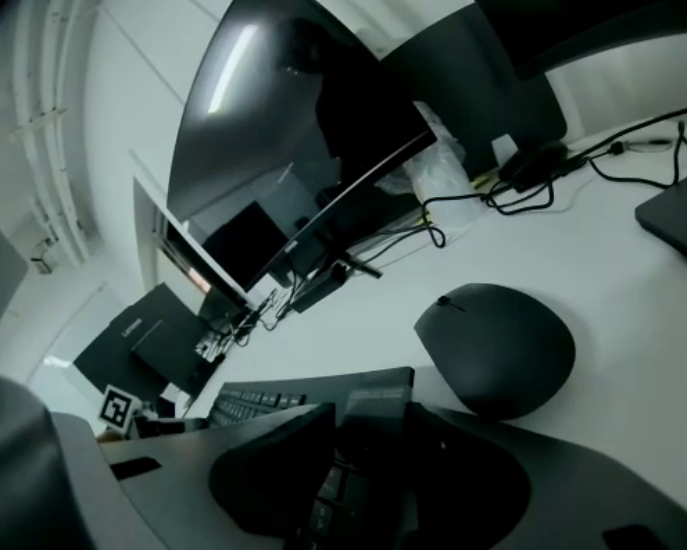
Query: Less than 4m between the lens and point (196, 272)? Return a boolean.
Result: True
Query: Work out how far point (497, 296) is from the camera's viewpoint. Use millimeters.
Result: 93mm.
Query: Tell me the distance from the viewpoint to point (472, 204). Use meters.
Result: 0.227m.
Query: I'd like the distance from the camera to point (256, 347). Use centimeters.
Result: 49.7cm.
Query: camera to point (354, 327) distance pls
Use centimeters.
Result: 24.1cm.
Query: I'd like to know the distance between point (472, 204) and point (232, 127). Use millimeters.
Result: 385mm.
